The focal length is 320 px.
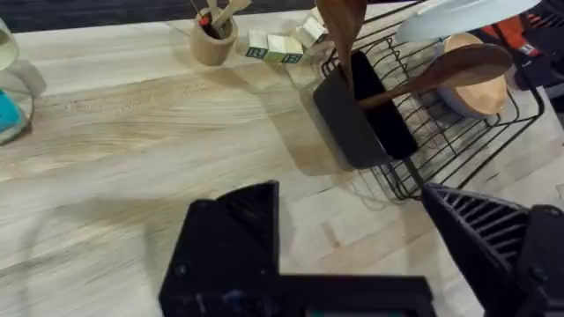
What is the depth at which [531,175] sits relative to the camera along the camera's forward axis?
72.7 cm

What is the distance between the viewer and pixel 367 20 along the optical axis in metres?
0.64

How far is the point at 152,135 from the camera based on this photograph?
42.9 centimetres

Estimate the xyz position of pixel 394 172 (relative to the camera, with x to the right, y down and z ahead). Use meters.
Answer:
(0.202, 0.018, 0.563)

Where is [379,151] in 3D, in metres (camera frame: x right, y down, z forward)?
(0.131, -0.014, 0.420)

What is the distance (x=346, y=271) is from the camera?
0.49 meters

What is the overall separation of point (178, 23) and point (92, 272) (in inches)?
14.22

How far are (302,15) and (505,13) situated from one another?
326 mm

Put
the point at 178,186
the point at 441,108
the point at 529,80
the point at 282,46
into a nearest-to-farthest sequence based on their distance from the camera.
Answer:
the point at 178,186, the point at 282,46, the point at 441,108, the point at 529,80

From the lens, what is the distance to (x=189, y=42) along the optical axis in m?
0.48

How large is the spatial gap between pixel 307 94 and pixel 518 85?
0.60 metres

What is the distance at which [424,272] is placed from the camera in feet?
1.79

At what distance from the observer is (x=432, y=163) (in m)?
0.61

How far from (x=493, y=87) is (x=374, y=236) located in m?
0.42

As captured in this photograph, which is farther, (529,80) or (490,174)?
(529,80)

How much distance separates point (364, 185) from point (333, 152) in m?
0.08

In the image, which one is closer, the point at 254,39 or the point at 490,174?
the point at 254,39

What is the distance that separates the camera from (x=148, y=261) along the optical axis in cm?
39.0

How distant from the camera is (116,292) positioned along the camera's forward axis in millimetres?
370

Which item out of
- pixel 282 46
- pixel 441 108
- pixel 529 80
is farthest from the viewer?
pixel 529 80

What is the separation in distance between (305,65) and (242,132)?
0.17m

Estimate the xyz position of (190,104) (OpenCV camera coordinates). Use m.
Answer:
(-0.127, -0.082, 0.460)

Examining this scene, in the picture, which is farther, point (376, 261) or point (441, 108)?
point (441, 108)
